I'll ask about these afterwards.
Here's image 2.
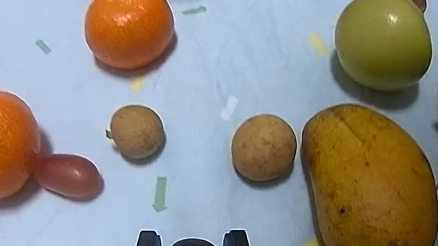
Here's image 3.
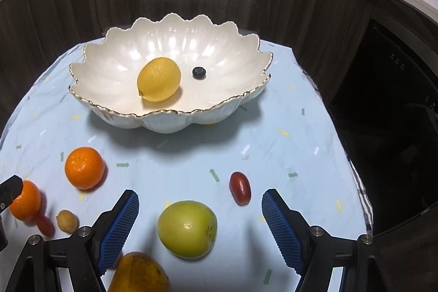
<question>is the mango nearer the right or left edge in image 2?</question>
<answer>Right</answer>
